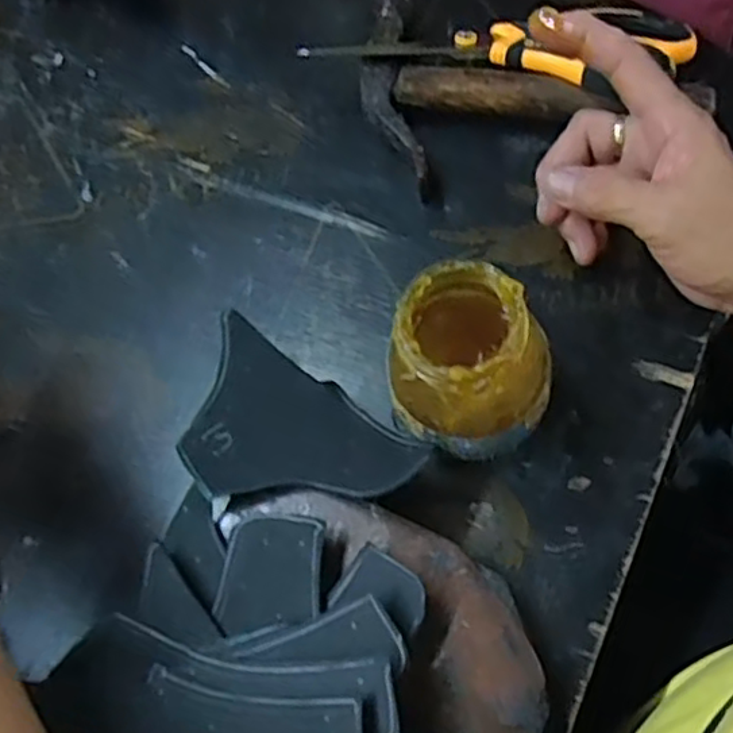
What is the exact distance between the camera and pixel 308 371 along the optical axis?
1.336 ft

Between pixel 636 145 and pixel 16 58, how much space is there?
35.7 centimetres

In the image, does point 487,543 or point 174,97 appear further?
point 174,97

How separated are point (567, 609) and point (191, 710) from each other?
0.164 m

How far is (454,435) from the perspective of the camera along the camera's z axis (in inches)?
13.09

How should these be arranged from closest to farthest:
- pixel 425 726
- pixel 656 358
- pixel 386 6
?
pixel 425 726
pixel 656 358
pixel 386 6

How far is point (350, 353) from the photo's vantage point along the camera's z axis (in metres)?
0.407

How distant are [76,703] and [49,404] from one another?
16.7 centimetres

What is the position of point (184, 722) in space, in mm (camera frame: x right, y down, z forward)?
(-68, 136, 295)

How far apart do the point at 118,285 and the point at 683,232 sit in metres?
0.286

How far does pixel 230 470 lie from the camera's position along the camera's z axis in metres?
0.360

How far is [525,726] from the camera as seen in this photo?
30.4 centimetres

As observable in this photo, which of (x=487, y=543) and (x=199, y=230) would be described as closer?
(x=487, y=543)

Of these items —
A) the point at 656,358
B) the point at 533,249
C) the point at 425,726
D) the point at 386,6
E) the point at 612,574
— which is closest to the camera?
the point at 425,726

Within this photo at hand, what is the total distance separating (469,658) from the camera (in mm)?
318

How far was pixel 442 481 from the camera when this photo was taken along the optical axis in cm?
37.3

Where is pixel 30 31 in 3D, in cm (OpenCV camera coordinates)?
(-18.5, -18.4, 52.3)

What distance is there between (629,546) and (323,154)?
10.54 inches

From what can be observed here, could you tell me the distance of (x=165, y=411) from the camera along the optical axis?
1.364ft

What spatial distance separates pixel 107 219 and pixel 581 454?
11.08 inches

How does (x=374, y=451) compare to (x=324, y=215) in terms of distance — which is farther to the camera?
(x=324, y=215)

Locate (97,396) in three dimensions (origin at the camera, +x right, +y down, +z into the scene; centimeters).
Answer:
(-13.1, 1.9, 42.4)

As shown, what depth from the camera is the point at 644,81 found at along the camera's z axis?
350 mm
